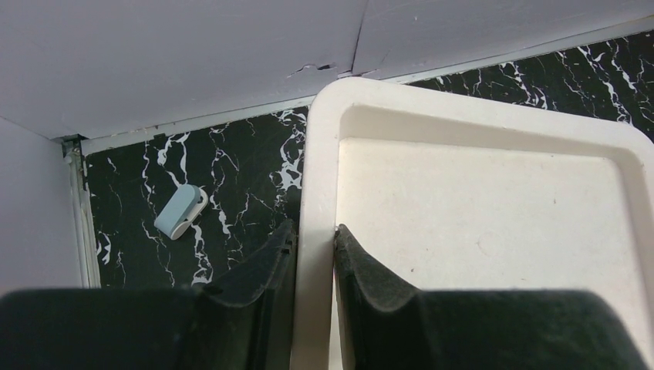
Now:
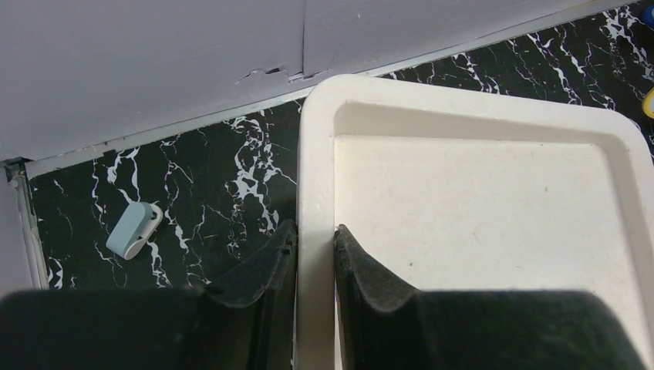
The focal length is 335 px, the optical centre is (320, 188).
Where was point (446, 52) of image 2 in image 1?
[494, 60]
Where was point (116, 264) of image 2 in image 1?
[160, 244]
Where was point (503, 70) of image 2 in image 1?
[551, 81]
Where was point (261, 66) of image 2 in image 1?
[314, 62]
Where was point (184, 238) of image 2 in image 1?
[227, 224]
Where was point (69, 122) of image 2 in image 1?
[128, 104]
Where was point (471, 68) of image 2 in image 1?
[518, 78]
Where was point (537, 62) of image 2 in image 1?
[587, 75]
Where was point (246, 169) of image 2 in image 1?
[291, 162]
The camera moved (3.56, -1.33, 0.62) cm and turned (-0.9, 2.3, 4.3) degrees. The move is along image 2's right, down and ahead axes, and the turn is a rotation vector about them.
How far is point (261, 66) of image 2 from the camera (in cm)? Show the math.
In image 1: (314, 62)
Lens distortion: small
With the camera's turn undone = (314, 62) rotated by (0.9, -2.3, -4.3) degrees = (291, 57)
Shift in x = 291 − 261 = 30 px
Pixels from centre = 291 − 320 = -29 px
Depth = (focal length × move right − pixels from centre × move ahead) / shift = (335 × 3.56 − (-29) × 0.62) / 30 = (1192.6 − (-17.98)) / 30 = 1210.58 / 30 = 40.4 cm
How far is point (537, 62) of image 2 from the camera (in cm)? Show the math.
In image 1: (587, 75)
Lens distortion: small
With the camera's turn undone = (587, 75) rotated by (0.9, -2.3, -4.3) degrees = (558, 54)
Shift in x = 558 − 537 = 21 px
Pixels from centre = 558 − 320 = 238 px
Depth = (focal length × move right − pixels from centre × move ahead) / shift = (335 × 3.56 − 238 × 0.62) / 21 = (1192.6 − 147.56) / 21 = 1045.04 / 21 = 49.8 cm
